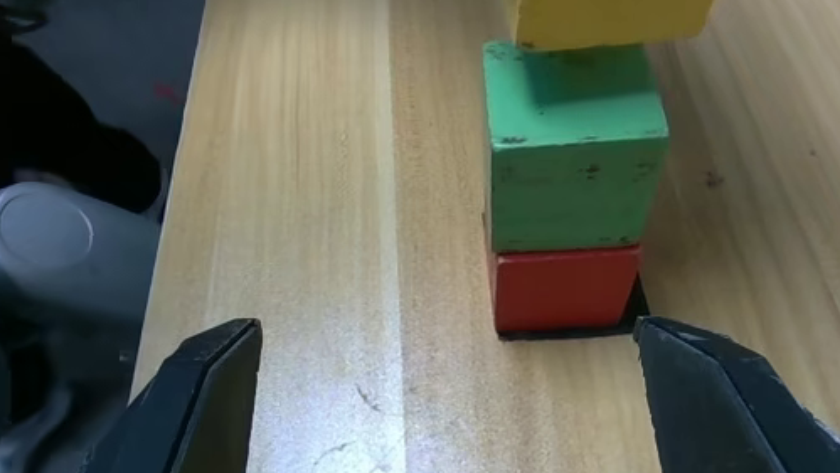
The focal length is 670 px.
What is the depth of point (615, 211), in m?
0.166
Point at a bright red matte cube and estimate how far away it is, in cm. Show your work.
Location: (564, 285)
Endpoints: (494, 294), (634, 287)
Apparent span = √((634 - 494)² + (294 - 287)²) = 140 px
Real span ≈ 4.0 cm
Distance = focal length × real span / apparent span = 670 × 4.0 / 140 = 19.1 cm
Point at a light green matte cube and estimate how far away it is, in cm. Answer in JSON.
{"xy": [576, 145], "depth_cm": 14.8}
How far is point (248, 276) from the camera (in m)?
0.236
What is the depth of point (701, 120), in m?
0.251
